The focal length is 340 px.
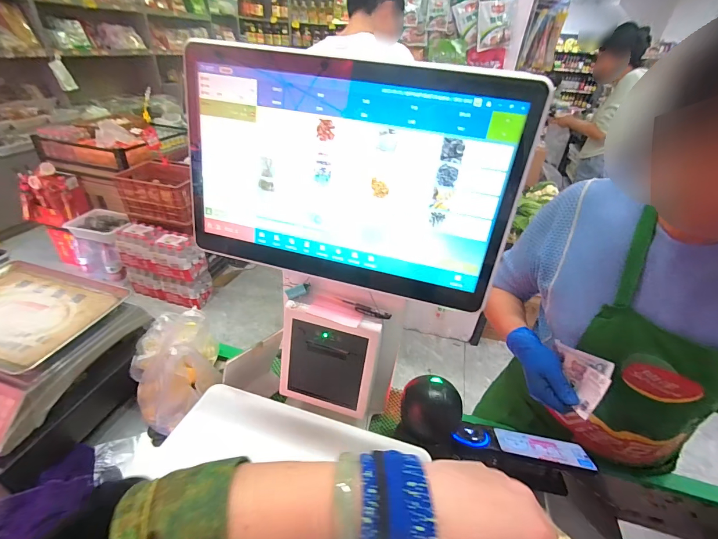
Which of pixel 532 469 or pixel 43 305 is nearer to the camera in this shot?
pixel 532 469

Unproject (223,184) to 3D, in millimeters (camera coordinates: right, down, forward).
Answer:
(-166, -104, 414)

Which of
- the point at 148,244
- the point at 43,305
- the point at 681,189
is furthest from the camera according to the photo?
the point at 148,244

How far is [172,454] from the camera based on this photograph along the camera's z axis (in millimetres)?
486

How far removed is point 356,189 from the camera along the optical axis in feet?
1.221

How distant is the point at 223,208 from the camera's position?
0.428m

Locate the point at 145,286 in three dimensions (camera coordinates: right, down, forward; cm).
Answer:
(-147.3, 11.4, 234.2)

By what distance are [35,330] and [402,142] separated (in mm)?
774

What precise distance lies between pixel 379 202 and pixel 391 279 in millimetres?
92

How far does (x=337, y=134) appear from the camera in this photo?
1.175 ft

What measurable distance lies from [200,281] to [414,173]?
2234 mm

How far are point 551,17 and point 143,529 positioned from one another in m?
2.596

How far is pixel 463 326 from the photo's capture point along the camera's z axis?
6.925 feet

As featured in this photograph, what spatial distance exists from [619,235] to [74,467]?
1.049 metres

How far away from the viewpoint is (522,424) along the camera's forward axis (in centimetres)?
74.1

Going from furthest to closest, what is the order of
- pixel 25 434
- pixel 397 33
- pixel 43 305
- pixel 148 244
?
pixel 148 244 → pixel 397 33 → pixel 43 305 → pixel 25 434

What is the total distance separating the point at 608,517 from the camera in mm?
731

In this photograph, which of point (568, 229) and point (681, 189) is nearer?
point (681, 189)

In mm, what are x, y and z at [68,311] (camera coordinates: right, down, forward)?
(-605, 86, 706)

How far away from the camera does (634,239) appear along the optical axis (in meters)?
0.510

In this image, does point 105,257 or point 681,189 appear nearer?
point 681,189

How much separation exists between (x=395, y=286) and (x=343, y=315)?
10.9cm

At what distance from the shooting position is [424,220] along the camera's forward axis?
36.7 centimetres
